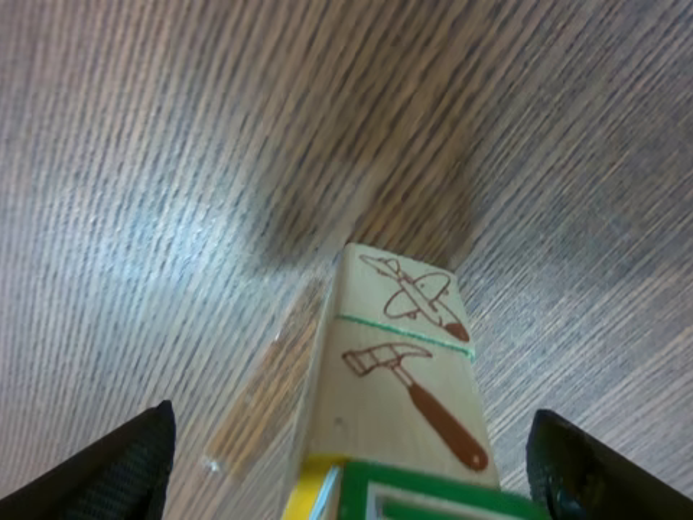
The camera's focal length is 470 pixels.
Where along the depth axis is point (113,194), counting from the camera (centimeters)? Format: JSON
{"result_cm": 11.6}
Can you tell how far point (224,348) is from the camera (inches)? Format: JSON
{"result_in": 5.4}
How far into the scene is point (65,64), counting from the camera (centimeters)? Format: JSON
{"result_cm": 10.1}
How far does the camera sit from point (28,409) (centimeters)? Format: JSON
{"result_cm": 15.9}
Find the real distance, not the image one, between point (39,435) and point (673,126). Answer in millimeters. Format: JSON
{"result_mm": 211}
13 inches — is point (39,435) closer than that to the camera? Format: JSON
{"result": true}
